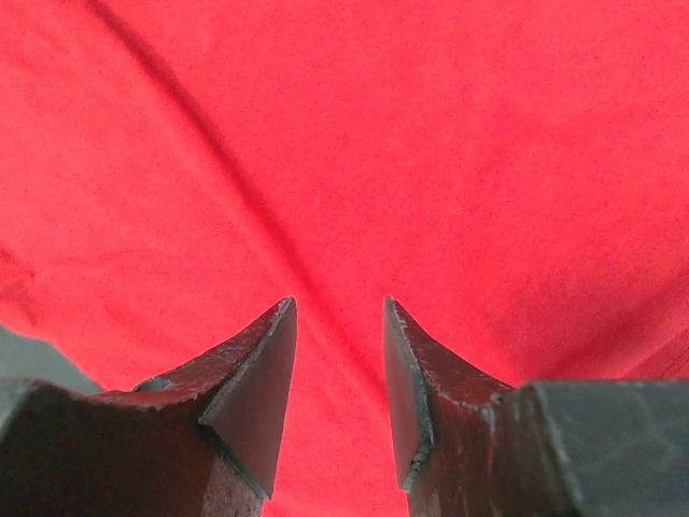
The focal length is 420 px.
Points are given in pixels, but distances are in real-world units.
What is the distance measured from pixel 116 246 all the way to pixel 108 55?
0.121 metres

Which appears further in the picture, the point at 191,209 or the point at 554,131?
the point at 191,209

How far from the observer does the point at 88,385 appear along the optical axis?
13.45 inches

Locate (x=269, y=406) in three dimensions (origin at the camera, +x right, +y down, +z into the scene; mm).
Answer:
(-21, 38, 106)

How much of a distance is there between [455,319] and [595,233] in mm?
84

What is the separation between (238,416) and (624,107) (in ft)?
0.669

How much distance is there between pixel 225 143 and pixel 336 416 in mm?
187

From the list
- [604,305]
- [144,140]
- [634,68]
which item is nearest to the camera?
[634,68]

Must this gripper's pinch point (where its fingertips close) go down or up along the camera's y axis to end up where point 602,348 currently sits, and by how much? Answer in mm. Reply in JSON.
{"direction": "down", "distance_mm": 30}

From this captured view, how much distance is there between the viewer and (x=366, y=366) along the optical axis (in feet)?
0.865

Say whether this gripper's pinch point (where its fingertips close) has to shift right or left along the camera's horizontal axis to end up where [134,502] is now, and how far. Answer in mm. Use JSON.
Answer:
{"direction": "left", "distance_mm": 21}

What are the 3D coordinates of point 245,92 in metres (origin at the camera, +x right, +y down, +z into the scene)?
(-0.059, -0.091, 0.233)

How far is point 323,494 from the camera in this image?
0.305m

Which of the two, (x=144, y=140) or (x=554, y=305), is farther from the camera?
(x=144, y=140)

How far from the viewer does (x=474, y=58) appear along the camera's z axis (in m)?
0.198

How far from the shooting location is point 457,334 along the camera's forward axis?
9.52 inches

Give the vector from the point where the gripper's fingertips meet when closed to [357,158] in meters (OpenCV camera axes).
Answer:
(0.008, -0.071, 0.078)

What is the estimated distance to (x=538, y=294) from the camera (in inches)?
8.77

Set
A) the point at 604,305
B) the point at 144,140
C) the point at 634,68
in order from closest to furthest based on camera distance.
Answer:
the point at 634,68
the point at 604,305
the point at 144,140

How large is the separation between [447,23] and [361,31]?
0.136ft

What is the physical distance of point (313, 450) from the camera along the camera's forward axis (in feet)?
0.969

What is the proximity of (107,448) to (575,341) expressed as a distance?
23.2 cm

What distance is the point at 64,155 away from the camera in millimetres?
281

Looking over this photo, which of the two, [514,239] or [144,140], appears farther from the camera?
[144,140]

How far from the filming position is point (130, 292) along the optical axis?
30.0 cm

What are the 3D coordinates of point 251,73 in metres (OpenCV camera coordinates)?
(-0.055, -0.099, 0.229)

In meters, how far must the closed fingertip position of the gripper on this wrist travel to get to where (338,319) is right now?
0.112
